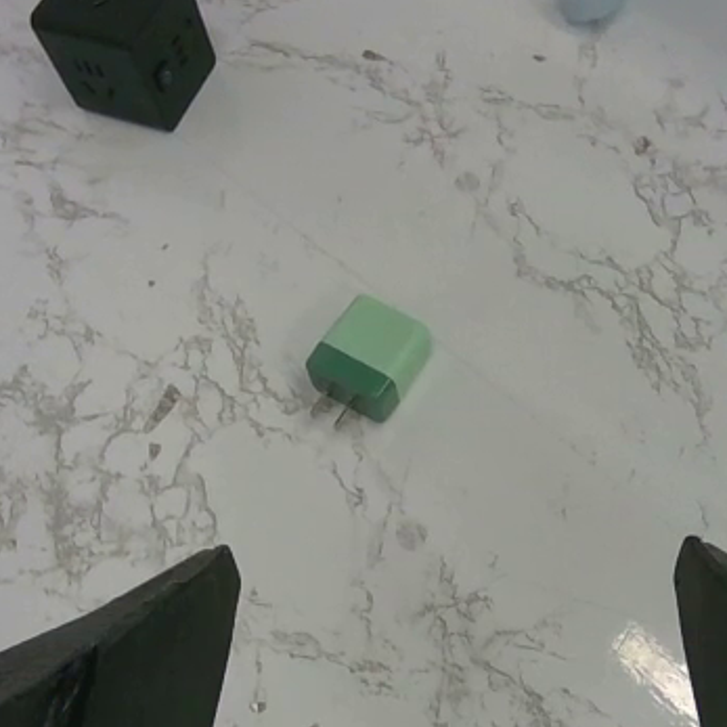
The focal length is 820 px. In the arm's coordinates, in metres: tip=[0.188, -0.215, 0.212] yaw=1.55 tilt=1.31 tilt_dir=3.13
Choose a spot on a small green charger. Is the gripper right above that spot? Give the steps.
Small green charger: at (369, 357)
Spot straight below the gripper: (478, 714)
Offset right in the image ~ -0.046 m
Offset up in the image ~ 0.148 m
Image right, in the arm's axes = (cos(yaw), sin(yaw)) = (cos(1.55), sin(1.55)) = (0.021, 1.000)
Image up, in the arm's axes = (-sin(yaw), cos(yaw)) = (-1.000, 0.021)
Move = offset right * image right + offset up * image up = -0.046 * (0.021, 1.000) + 0.148 * (-1.000, 0.021) = (-0.149, -0.043) m
New position = tip + move = (0.188, -0.215) + (-0.149, -0.043) = (0.039, -0.258) m
Length of the move = sqrt((-0.149)**2 + (-0.043)**2) = 0.155 m
Lined up (within 0.02 m)? 0.155 >= 0.02, so no
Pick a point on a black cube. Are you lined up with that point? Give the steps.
Black cube: at (124, 38)
Spot straight below the gripper: (478, 714)
Offset right in the image ~ -0.168 m
Offset up in the image ~ 0.308 m
Image right, in the arm's axes = (cos(yaw), sin(yaw)) = (cos(1.55), sin(1.55)) = (0.021, 1.000)
Image up, in the arm's axes = (-sin(yaw), cos(yaw)) = (-1.000, 0.021)
Move = offset right * image right + offset up * image up = -0.168 * (0.021, 1.000) + 0.308 * (-1.000, 0.021) = (-0.312, -0.162) m
New position = tip + move = (0.188, -0.215) + (-0.312, -0.162) = (-0.124, -0.377) m
Length of the move = sqrt((-0.312)**2 + (-0.162)**2) = 0.352 m
Lined up (within 0.02 m)? 0.352 >= 0.02, so no
